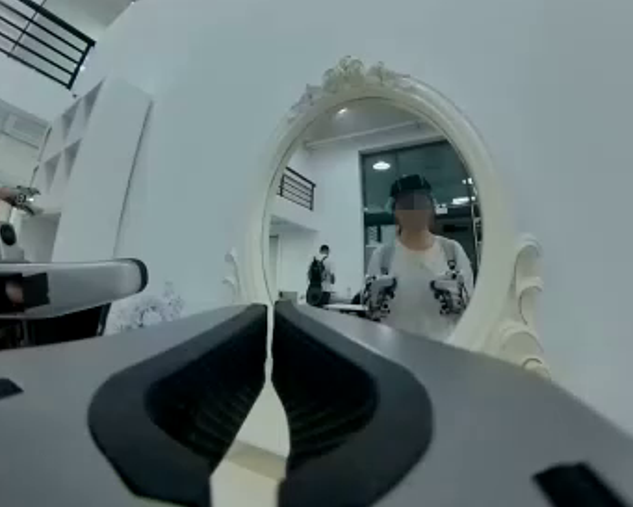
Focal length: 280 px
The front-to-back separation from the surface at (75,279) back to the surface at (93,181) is 724 millimeters.
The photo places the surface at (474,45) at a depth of 440 millimeters.
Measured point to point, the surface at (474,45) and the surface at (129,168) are 1272 millimeters apart.
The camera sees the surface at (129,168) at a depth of 994 millimeters.
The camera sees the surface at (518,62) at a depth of 408 millimeters.
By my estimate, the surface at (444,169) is 499 millimeters from the camera.
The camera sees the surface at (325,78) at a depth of 556 millimeters.
